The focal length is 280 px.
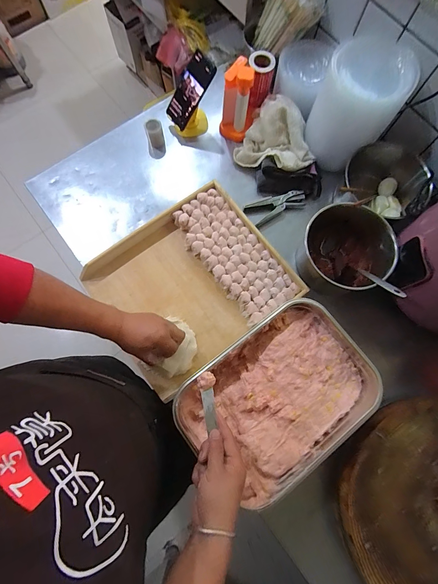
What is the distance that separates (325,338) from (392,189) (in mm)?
426

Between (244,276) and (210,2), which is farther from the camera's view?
(210,2)

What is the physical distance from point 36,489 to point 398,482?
22.66 inches

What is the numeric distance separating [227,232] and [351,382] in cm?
40.9

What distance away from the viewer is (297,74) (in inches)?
28.25

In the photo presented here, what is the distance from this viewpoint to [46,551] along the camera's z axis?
0.701ft

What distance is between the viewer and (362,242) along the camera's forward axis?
25.75 inches

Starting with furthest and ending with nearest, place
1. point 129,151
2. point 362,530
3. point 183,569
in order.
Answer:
point 129,151 > point 362,530 > point 183,569

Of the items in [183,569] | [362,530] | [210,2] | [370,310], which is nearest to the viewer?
[183,569]

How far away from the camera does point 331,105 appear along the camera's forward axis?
0.61m

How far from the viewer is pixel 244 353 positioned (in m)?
0.59

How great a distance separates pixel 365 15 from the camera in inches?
23.10

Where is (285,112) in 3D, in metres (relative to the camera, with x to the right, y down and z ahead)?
(0.160, -0.432, 0.678)

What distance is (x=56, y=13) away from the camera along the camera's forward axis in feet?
6.00

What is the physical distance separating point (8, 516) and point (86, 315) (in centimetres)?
28.6

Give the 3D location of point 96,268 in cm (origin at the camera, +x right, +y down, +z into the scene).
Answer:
(-27.7, -5.4, 64.1)

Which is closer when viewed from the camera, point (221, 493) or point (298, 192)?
point (221, 493)

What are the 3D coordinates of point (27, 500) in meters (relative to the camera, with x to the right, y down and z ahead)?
(-0.148, 0.161, 0.219)

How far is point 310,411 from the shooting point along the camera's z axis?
1.740 ft

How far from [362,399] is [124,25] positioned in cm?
198.2

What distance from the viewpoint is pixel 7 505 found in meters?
0.21

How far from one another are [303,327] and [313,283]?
0.14m

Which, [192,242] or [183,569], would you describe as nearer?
[183,569]
